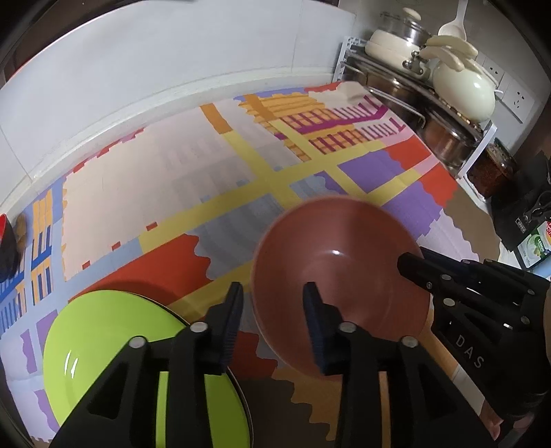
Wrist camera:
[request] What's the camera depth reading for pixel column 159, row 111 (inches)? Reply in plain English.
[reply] The distance between the lens and pixel column 159, row 111 is 10.7 inches.
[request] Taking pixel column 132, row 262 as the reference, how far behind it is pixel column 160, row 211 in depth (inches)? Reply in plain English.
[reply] The difference in camera distance, pixel column 160, row 211 minus pixel column 132, row 262, is 1.3 inches.
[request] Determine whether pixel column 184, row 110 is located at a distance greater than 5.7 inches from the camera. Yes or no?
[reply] Yes
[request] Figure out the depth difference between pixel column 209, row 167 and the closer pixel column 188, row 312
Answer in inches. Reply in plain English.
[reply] The additional distance from the camera to pixel column 209, row 167, beyond pixel column 188, row 312, is 3.4 inches.
